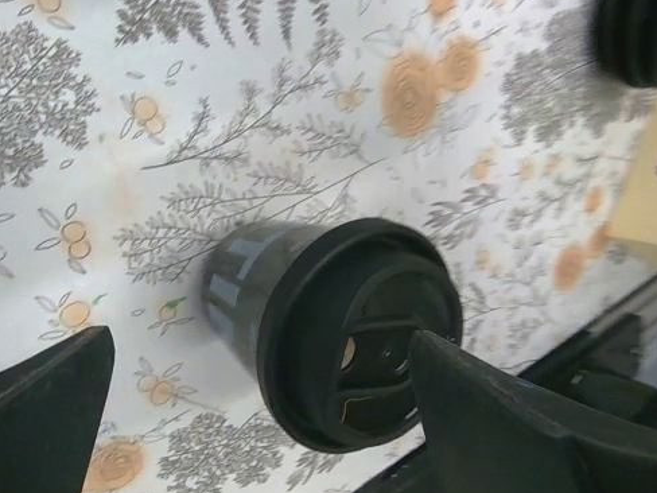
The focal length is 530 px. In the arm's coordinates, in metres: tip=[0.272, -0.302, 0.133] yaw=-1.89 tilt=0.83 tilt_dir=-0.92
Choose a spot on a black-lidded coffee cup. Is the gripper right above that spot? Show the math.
Black-lidded coffee cup: pixel (318, 307)
Going straight down, the gripper lands at: (135, 271)
Gap right in the image ~ 0.027 m
Gap up in the image ~ 0.004 m
Image right, in the arm's axes = (cos(yaw), sin(yaw)) = (cos(-1.89), sin(-1.89)) = (-0.314, -0.949)
Image up, in the arm's axes = (-sin(yaw), cos(yaw)) = (0.949, -0.314)
Move = gap right * image right + gap up * image up = 0.027 * (-0.314, -0.949) + 0.004 * (0.949, -0.314) = (-0.005, -0.027) m
New position = tip + move = (0.272, -0.302) + (-0.005, -0.027) = (0.267, -0.329) m
Distance to move = sqrt((-0.005)**2 + (-0.027)**2) = 0.027 m
Lined up (within 0.02 m)? 0.027 >= 0.02, so no
